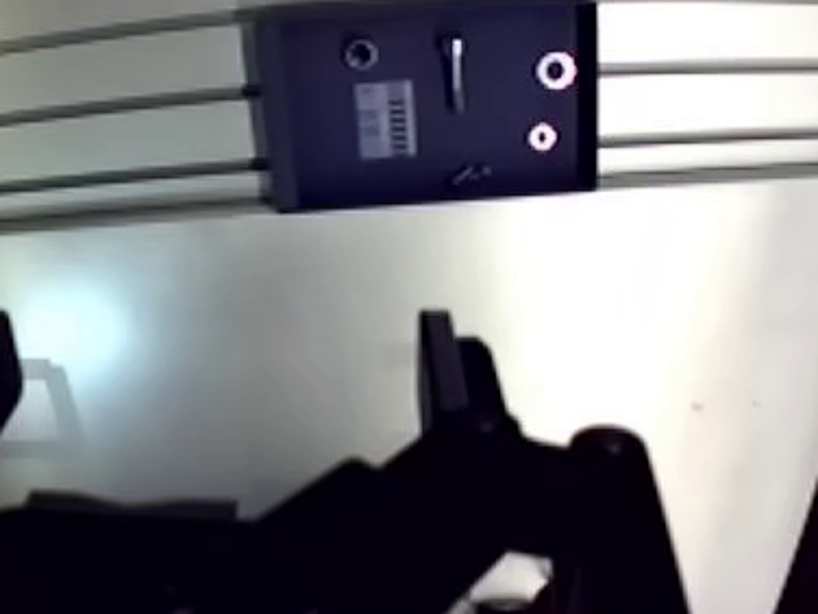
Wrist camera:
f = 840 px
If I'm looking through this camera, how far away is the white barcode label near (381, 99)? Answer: about 529 mm
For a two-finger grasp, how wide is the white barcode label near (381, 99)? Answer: about 36 mm
